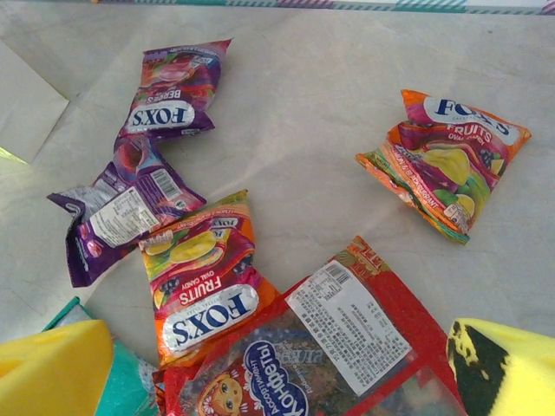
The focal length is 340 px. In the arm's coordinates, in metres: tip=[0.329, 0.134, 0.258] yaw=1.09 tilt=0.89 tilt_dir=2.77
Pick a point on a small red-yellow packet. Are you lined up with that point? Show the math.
Small red-yellow packet: pixel (444, 159)
Where the gripper would land, going straight down: (313, 354)
Gap right in the image ≈ 0.127 m
Gap up in the image ≈ 0.160 m
Image right, in the arm's axes = (cos(yaw), sin(yaw)) = (cos(1.09), sin(1.09)) = (0.462, 0.887)
Image up, in the arm's axes = (-sin(yaw), cos(yaw)) = (-0.887, 0.462)
Move = gap right * image right + gap up * image up = 0.127 * (0.462, 0.887) + 0.160 * (-0.887, 0.462) = (-0.083, 0.187) m
New position = tip + move = (0.329, 0.134) + (-0.083, 0.187) = (0.246, 0.321) m
Length of the move = sqrt((-0.083)^2 + 0.187^2) = 0.205 m
Lined up (within 0.02 m)? 0.205 >= 0.02, so no
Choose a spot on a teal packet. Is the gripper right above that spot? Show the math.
Teal packet: pixel (127, 396)
Where the gripper would land, going straight down: (313, 354)
Gap right in the image ≈ -0.167 m
Gap up in the image ≈ -0.033 m
Image right, in the arm's axes = (cos(yaw), sin(yaw)) = (cos(1.09), sin(1.09)) = (0.462, 0.887)
Image up, in the arm's axes = (-sin(yaw), cos(yaw)) = (-0.887, 0.462)
Move = gap right * image right + gap up * image up = -0.167 * (0.462, 0.887) + (-0.033) * (-0.887, 0.462) = (-0.048, -0.163) m
New position = tip + move = (0.329, 0.134) + (-0.048, -0.163) = (0.281, -0.029) m
Length of the move = sqrt((-0.048)^2 + (-0.163)^2) = 0.170 m
Lined up (within 0.02 m)? 0.170 >= 0.02, so no
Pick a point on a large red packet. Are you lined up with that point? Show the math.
Large red packet: pixel (348, 344)
Where the gripper would land, going straight down: (313, 354)
Gap right in the image ≈ 0.027 m
Gap up in the image ≈ 0.006 m
Image right, in the arm's axes = (cos(yaw), sin(yaw)) = (cos(1.09), sin(1.09)) = (0.462, 0.887)
Image up, in the arm's axes = (-sin(yaw), cos(yaw)) = (-0.887, 0.462)
Move = gap right * image right + gap up * image up = 0.027 * (0.462, 0.887) + 0.006 * (-0.887, 0.462) = (0.007, 0.027) m
New position = tip + move = (0.329, 0.134) + (0.007, 0.027) = (0.336, 0.161) m
Length of the move = sqrt(0.007^2 + 0.027^2) = 0.028 m
Lined up (within 0.02 m)? 0.028 >= 0.02, so no
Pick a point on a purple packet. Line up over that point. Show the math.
Purple packet: pixel (137, 195)
Where the gripper would land, going straight down: (313, 354)
Gap right in the image ≈ -0.176 m
Gap up in the image ≈ 0.155 m
Image right, in the arm's axes = (cos(yaw), sin(yaw)) = (cos(1.09), sin(1.09)) = (0.462, 0.887)
Image up, in the arm's axes = (-sin(yaw), cos(yaw)) = (-0.887, 0.462)
Move = gap right * image right + gap up * image up = -0.176 * (0.462, 0.887) + 0.155 * (-0.887, 0.462) = (-0.219, -0.085) m
New position = tip + move = (0.329, 0.134) + (-0.219, -0.085) = (0.110, 0.049) m
Length of the move = sqrt((-0.219)^2 + (-0.085)^2) = 0.235 m
Already lined up (within 0.02 m)? 0.235 >= 0.02, so no
